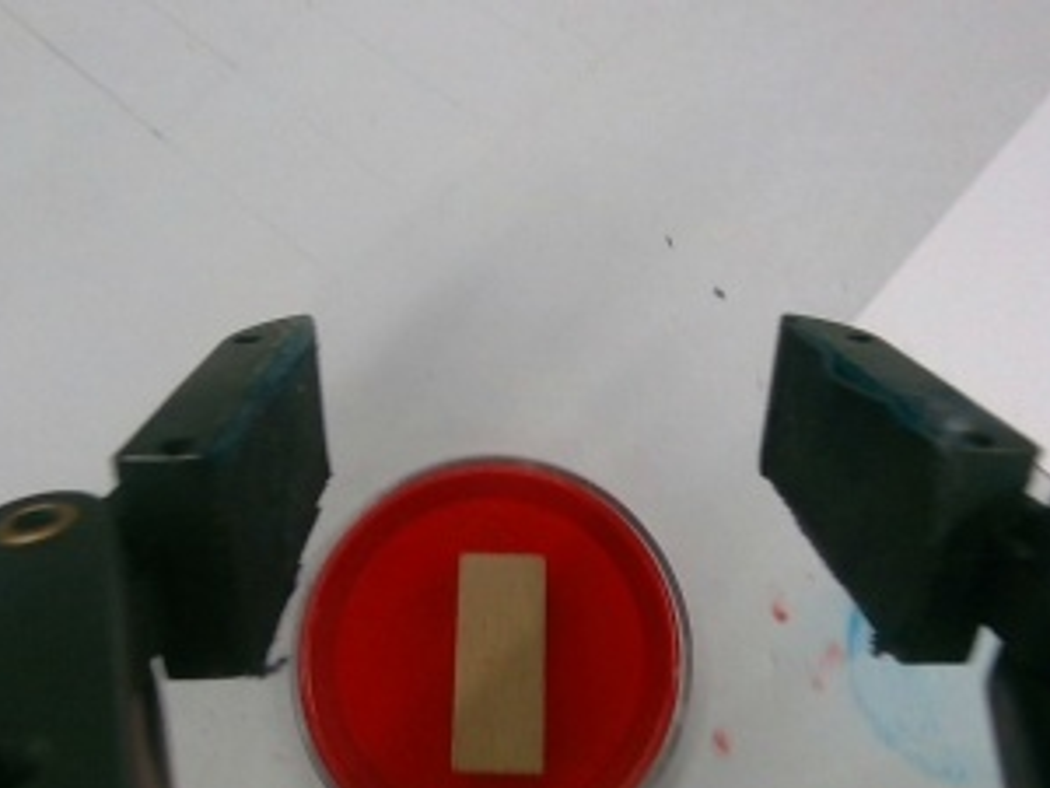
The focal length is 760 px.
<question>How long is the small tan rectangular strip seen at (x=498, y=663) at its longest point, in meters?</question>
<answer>Roughly 0.035m.</answer>
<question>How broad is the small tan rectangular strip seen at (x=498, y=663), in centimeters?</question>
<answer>Roughly 1.5cm.</answer>
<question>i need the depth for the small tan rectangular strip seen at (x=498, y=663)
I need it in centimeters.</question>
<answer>Roughly 12.6cm.</answer>
